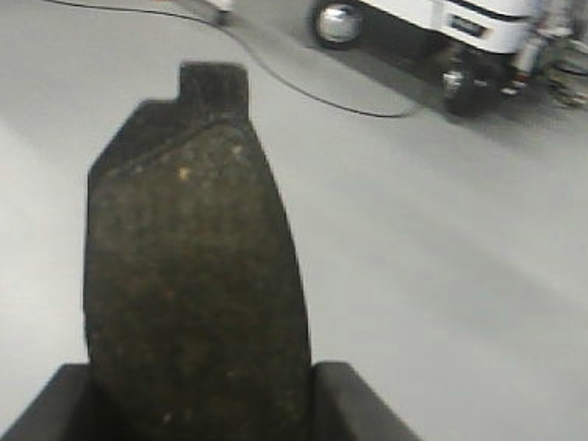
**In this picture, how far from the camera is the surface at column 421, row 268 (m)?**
1.81 m

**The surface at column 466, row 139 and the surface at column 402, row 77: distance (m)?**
0.36 m

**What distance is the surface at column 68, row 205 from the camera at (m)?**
1.77 m

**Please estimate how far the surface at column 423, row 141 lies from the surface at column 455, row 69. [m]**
0.26 m

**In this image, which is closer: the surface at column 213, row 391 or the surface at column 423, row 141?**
the surface at column 213, row 391

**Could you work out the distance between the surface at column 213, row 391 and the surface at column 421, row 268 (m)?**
1.72 m

